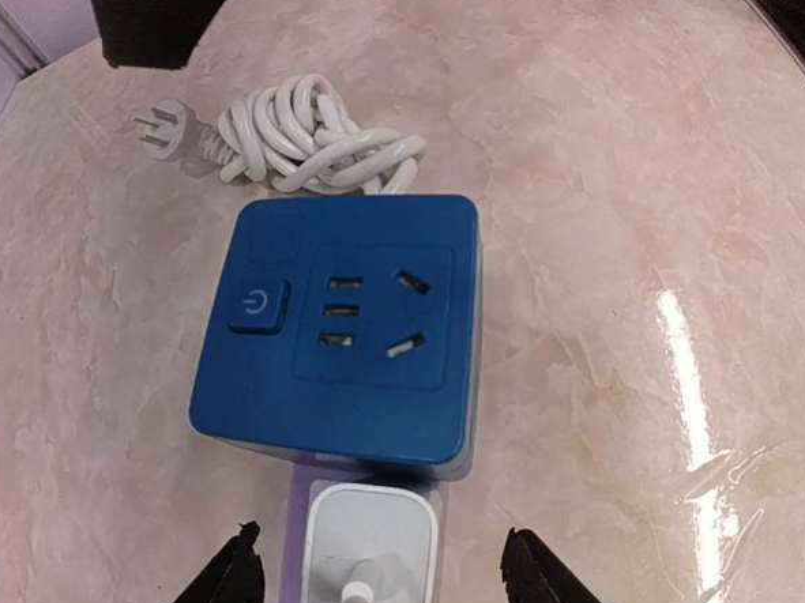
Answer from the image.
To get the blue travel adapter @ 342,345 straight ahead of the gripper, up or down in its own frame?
up
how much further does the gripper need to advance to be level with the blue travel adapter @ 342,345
2.2cm
